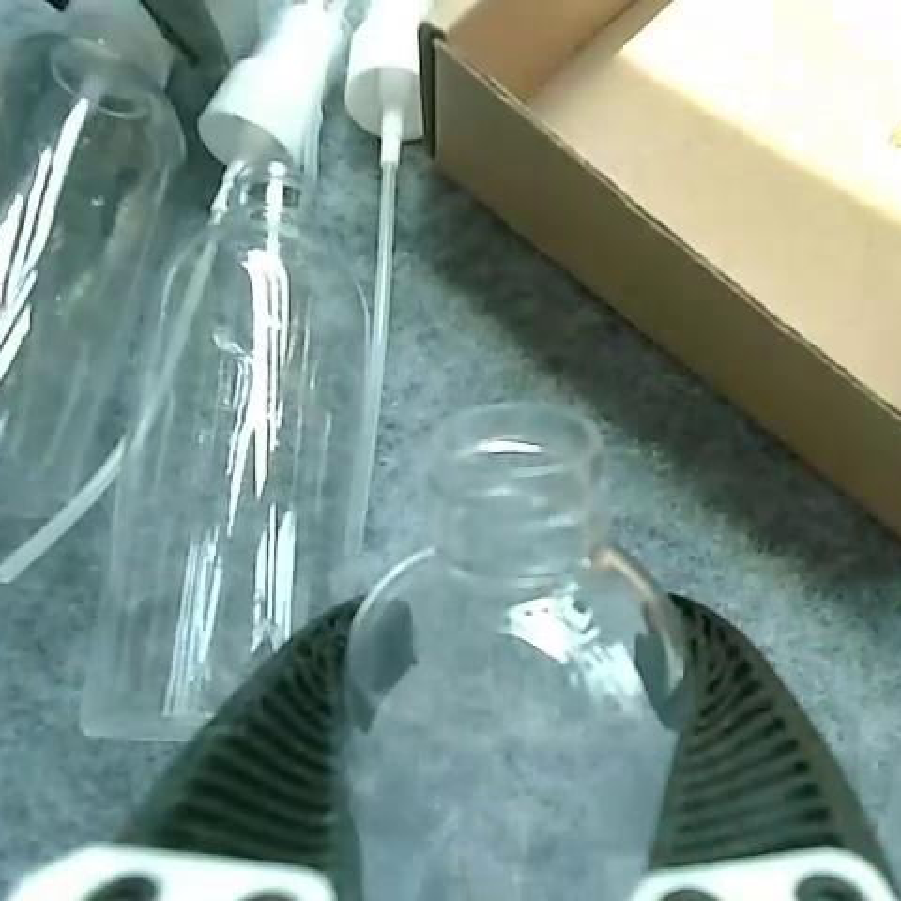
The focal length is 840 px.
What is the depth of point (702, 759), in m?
0.09
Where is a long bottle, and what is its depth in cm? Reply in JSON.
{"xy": [229, 535], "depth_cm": 16.6}
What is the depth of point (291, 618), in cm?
16.7
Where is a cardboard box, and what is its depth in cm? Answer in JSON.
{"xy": [764, 177], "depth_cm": 21.3}
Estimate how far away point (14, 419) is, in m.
0.18
